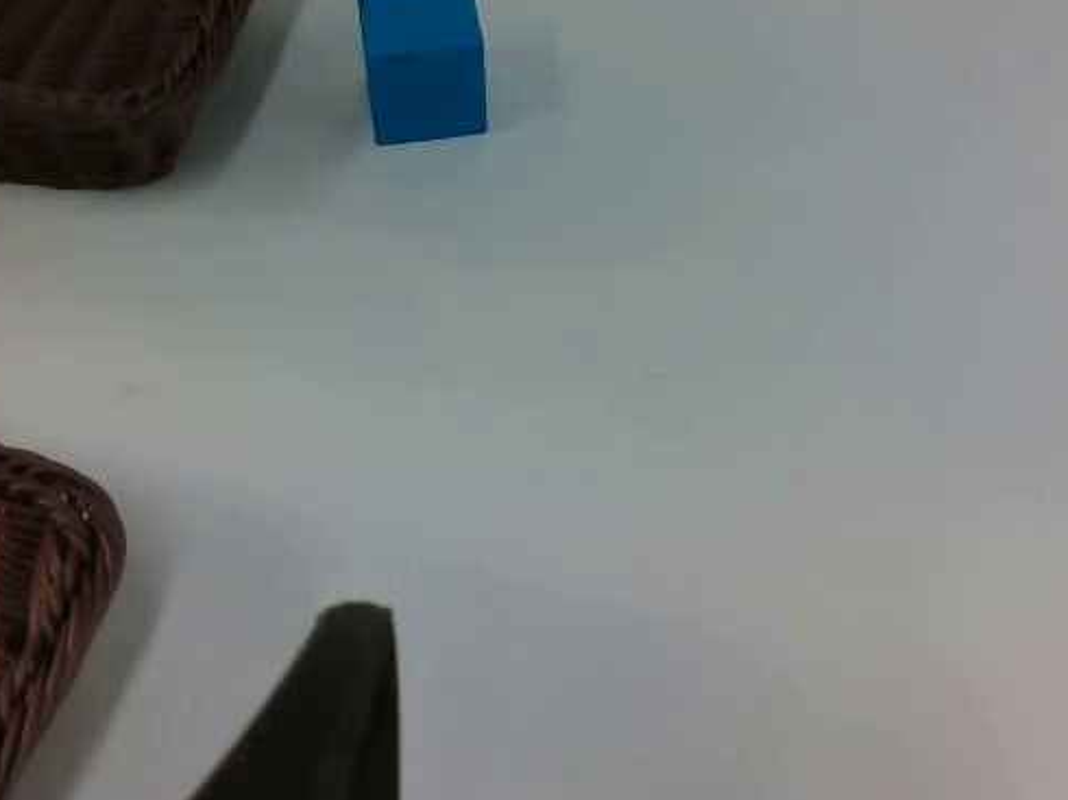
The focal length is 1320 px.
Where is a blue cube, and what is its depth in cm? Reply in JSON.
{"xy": [421, 31], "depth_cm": 55.3}
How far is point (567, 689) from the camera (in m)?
0.414
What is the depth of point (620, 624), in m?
0.427
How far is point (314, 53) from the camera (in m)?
0.625
